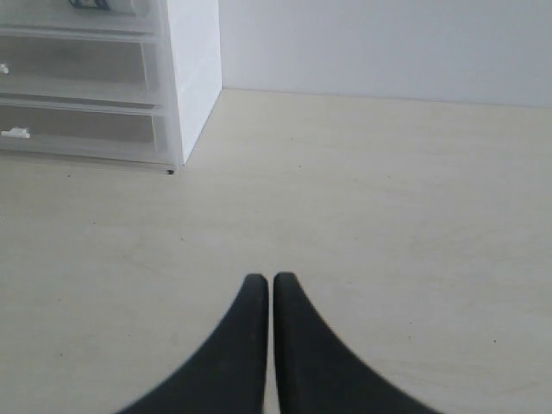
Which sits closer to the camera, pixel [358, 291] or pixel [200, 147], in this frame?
pixel [358, 291]
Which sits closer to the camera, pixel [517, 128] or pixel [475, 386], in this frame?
pixel [475, 386]
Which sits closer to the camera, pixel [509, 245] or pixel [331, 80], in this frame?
pixel [509, 245]
